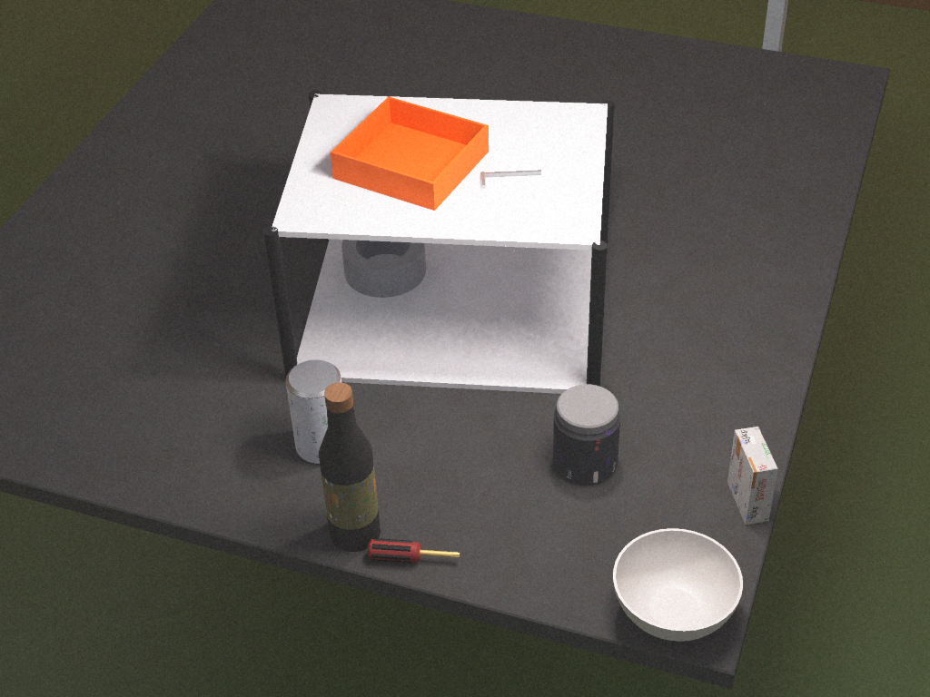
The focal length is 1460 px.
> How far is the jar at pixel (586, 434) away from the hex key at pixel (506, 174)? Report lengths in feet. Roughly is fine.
approximately 1 foot
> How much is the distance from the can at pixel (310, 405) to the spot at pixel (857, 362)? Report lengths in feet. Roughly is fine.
approximately 5 feet
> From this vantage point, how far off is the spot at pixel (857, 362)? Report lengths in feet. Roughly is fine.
approximately 9 feet
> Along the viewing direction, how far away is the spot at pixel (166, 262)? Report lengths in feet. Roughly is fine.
approximately 7 feet
